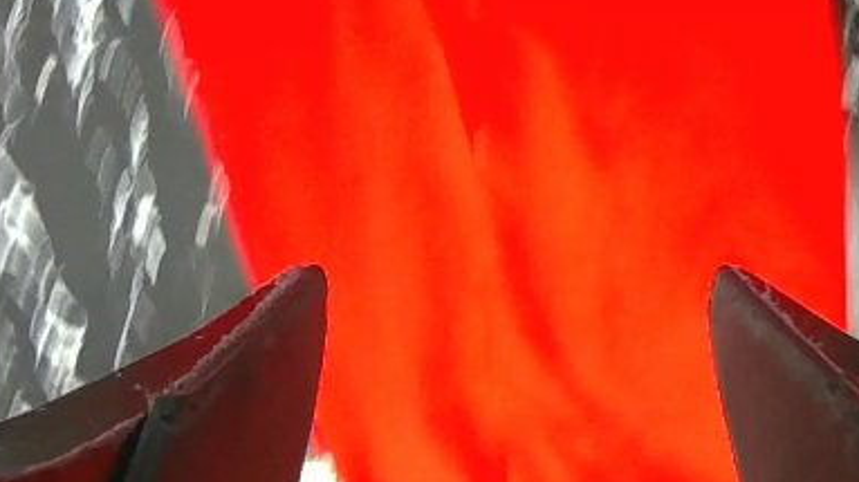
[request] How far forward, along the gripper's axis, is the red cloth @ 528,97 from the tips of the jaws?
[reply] around 13.3 cm
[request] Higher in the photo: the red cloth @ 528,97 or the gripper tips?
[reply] the red cloth @ 528,97
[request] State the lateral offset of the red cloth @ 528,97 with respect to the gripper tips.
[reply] right 0.3 cm
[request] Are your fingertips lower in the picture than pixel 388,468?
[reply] no
